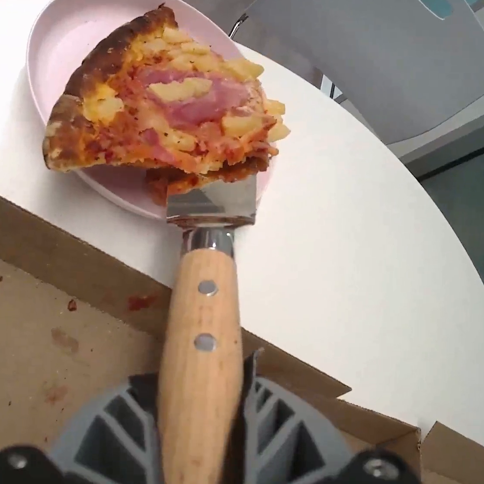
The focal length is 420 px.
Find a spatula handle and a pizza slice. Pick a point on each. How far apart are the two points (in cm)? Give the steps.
Spatula handle: at (200, 361), depth ≈ 10.4 cm
Pizza slice: at (123, 123), depth ≈ 21.2 cm
Difference in the image plane ≈ 10.4 cm
Depth difference = 21.2 - 10.4 = 10.8 cm
Total distance = sqrt(difference in the image plane^2 + depth difference^2) = sqrt(10.4^2 + 10.8^2) = 15.0 cm
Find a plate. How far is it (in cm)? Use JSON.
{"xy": [81, 16], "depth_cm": 27.4}
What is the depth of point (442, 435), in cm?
33.5
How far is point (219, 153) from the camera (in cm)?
21.1
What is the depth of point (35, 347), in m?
0.204
